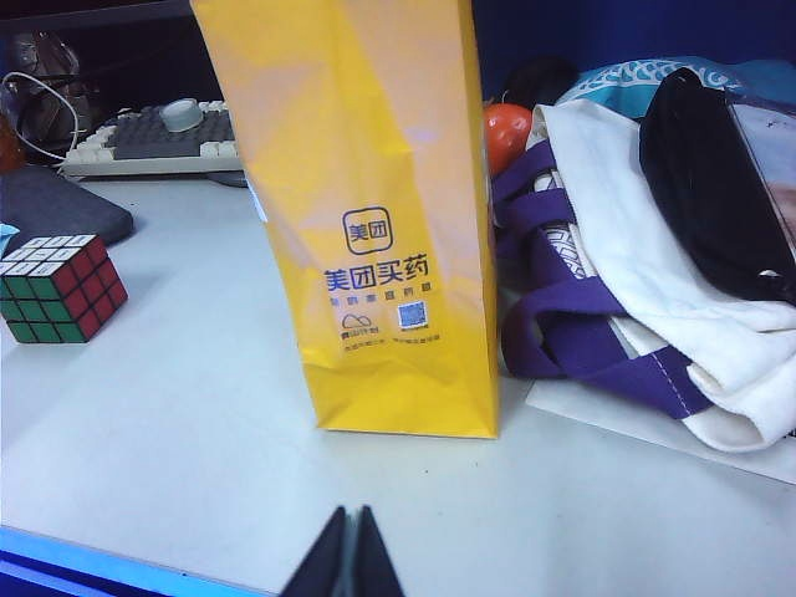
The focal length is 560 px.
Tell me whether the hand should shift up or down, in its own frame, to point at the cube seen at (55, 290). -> In the end effector's frame, pointing straight at the cube seen at (55, 290) requires the gripper to move down.
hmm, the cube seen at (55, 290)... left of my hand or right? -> Left, no doubt.
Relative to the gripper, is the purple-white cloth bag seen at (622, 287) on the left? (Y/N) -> N
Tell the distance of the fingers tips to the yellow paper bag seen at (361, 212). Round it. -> About 15 centimetres.
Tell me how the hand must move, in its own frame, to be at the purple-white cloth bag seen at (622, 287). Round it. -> It's 12 centimetres right, 7 centimetres down and 19 centimetres forward in the gripper's frame.
